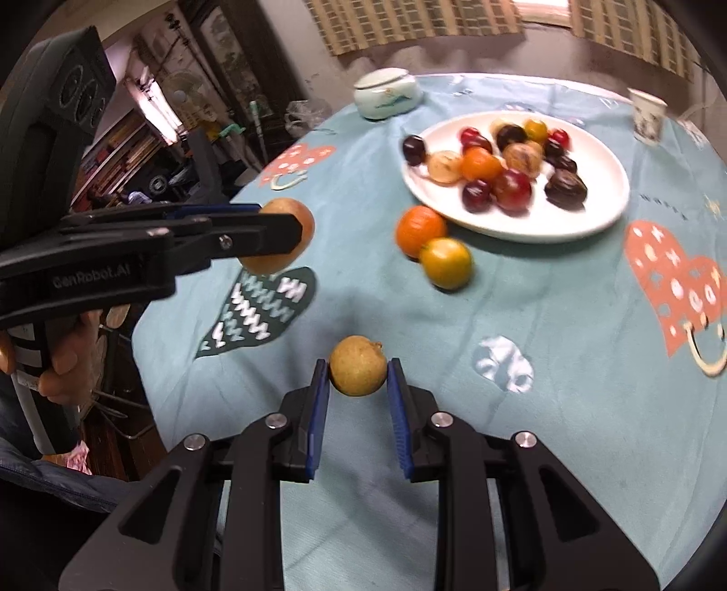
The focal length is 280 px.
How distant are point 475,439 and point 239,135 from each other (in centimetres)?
196.4

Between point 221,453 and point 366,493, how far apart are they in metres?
0.12

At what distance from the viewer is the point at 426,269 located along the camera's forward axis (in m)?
0.21

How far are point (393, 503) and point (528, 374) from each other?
121 millimetres

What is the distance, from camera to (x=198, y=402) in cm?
23.7

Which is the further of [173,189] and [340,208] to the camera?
[173,189]

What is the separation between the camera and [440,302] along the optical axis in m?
0.21

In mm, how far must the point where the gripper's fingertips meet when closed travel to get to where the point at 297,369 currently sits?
109

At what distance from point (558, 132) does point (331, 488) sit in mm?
422

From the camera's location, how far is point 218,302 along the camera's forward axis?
0.32 m

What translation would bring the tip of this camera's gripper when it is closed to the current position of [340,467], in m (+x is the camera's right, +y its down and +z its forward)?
(-0.015, 0.080, 0.036)

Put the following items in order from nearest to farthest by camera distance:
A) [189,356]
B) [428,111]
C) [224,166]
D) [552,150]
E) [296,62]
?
[552,150] < [189,356] < [428,111] < [296,62] < [224,166]

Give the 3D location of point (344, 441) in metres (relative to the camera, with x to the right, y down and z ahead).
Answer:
(-0.011, 0.100, 0.176)

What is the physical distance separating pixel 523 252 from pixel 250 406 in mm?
268

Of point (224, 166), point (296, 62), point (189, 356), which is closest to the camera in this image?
point (189, 356)

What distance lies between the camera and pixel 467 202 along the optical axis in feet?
0.76

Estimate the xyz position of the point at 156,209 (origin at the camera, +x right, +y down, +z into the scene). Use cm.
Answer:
(-10.9, -4.7, 11.4)

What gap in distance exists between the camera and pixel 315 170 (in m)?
0.41

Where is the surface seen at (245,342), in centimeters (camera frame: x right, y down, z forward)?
(-11.5, 4.5, 26.1)

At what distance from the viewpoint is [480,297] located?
20.1cm

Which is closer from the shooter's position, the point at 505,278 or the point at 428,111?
the point at 505,278

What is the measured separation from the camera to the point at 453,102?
409 millimetres

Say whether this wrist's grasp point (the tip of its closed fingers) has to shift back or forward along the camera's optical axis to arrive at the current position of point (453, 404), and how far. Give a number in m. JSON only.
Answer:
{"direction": "forward", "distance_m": 0.037}

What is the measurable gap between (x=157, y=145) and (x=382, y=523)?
17.007 ft

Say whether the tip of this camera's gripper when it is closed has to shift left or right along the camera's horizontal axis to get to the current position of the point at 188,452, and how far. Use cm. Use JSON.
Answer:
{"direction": "left", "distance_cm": 5.0}

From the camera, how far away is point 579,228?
15.7 cm

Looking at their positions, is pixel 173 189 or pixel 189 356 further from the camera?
pixel 173 189
